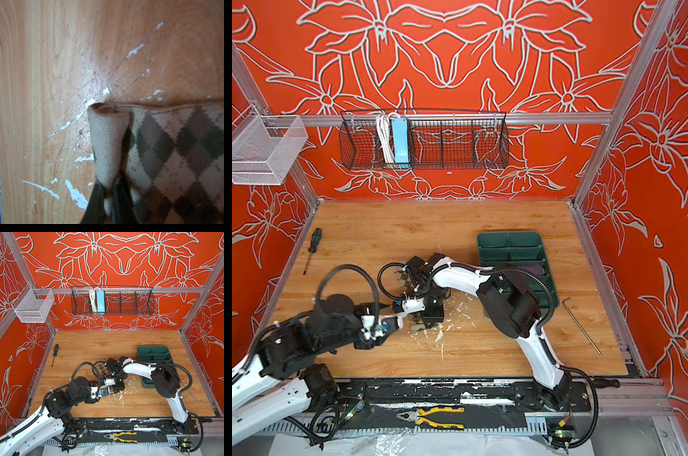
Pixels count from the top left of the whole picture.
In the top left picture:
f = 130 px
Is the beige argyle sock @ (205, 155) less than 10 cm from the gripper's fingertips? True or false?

True.

